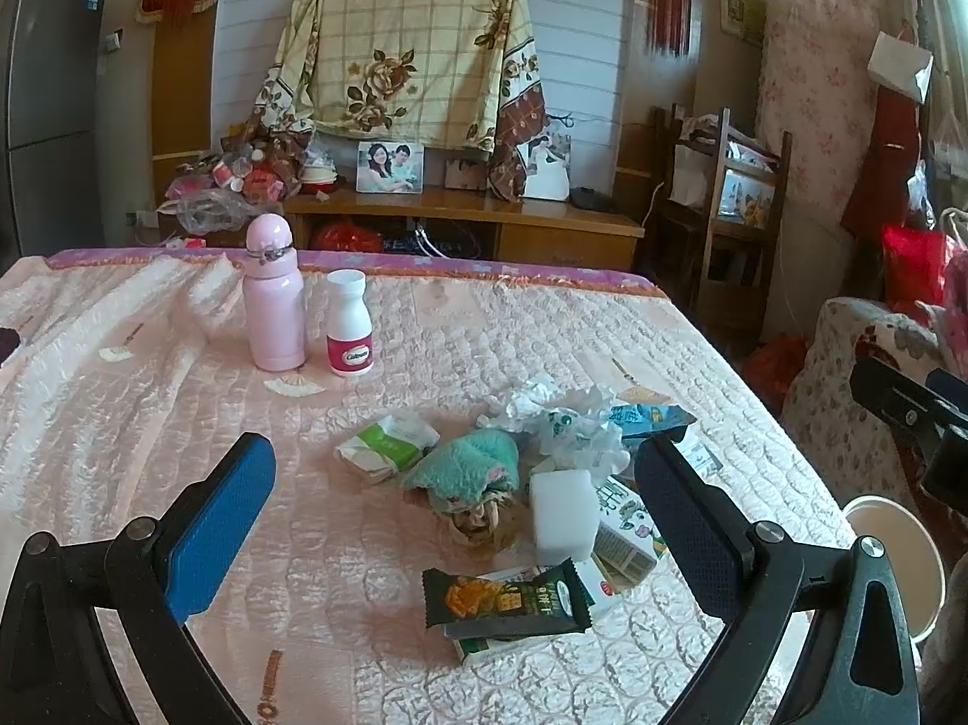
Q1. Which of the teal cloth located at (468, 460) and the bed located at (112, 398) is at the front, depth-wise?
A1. the teal cloth

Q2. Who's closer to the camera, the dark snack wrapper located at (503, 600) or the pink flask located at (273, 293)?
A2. the dark snack wrapper

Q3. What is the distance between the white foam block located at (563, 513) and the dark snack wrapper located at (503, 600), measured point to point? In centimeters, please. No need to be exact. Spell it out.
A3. seven centimetres

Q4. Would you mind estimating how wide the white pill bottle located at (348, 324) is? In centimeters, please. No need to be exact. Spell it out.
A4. five centimetres

